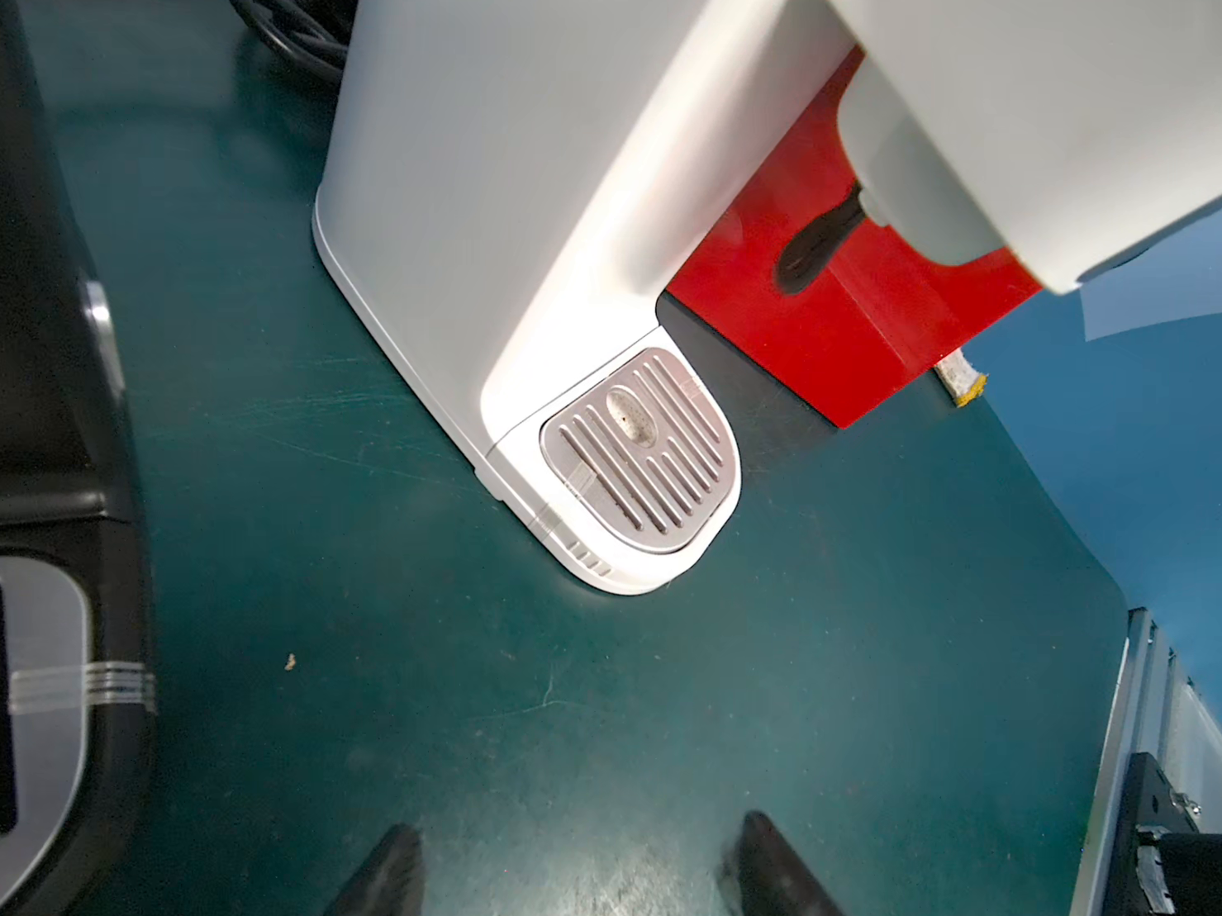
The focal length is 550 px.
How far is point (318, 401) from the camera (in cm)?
17.9
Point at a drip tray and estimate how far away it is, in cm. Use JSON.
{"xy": [639, 448], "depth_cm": 21.7}
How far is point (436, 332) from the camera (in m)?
0.179
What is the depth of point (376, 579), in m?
0.168
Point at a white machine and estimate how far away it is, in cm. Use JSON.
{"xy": [557, 121], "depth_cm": 12.8}
